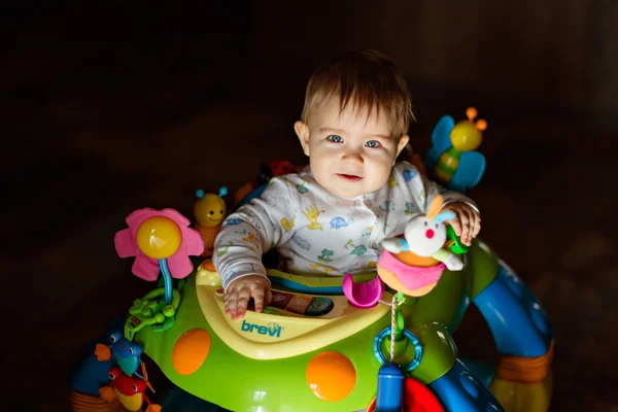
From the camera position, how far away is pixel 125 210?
1.93 metres

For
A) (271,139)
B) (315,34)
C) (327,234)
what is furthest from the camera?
(315,34)

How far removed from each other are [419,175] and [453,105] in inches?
55.3

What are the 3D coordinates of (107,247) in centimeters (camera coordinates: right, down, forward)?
(-47, 10, 177)

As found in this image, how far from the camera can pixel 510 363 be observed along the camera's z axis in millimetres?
1297

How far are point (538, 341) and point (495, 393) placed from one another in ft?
0.38

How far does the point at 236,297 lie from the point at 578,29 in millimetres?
2362

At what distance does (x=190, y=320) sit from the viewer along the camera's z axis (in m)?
1.01

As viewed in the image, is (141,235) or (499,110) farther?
(499,110)

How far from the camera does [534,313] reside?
1.29 metres

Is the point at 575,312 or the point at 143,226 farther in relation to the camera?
the point at 575,312

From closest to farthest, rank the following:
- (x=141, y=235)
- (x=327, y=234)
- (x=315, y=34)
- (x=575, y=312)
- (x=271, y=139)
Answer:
(x=141, y=235)
(x=327, y=234)
(x=575, y=312)
(x=271, y=139)
(x=315, y=34)

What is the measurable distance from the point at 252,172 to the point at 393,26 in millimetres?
1184

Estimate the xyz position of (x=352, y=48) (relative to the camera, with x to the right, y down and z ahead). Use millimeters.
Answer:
(167, -598, 2926)

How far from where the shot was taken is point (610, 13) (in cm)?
290

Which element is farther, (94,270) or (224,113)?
(224,113)

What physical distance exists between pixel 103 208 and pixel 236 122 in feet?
2.22

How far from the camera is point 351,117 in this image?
3.53ft

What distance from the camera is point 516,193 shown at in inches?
84.2

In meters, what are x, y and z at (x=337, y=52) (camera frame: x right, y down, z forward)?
(0.11, -0.59, 2.95)

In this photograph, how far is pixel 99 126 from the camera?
2.34 metres

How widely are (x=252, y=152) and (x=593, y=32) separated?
1.47 metres

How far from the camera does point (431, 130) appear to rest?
242 centimetres
